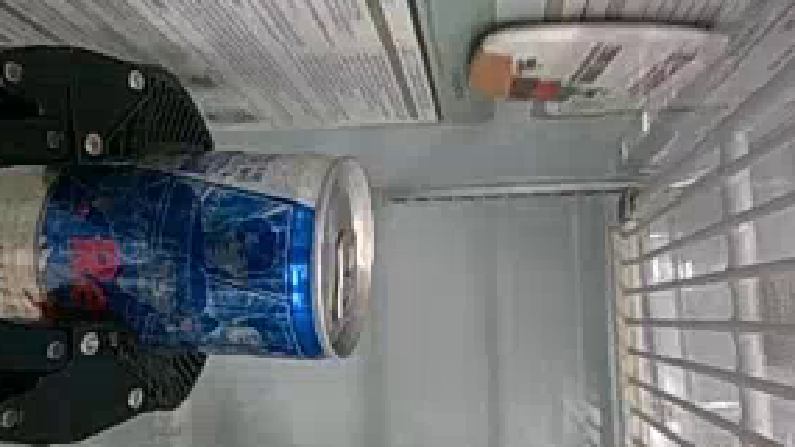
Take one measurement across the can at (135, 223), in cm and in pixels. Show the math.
Actual size ≈ 3.8 cm
Endpoints: (132, 328), (137, 166)
Size in pixels = √((137 - 132)² + (328 - 166)²) = 162 px
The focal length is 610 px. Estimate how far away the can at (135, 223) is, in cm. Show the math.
Distance = focal length × actual size / size in pixels = 610 × 3.8 / 162 = 14.3 cm
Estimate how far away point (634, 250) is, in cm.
34.1
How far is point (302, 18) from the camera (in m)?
0.157
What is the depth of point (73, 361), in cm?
12.3
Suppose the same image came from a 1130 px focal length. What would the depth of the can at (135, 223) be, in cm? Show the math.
Distance = focal length × actual size / size in pixels = 1130 × 3.8 / 162 = 26.5 cm
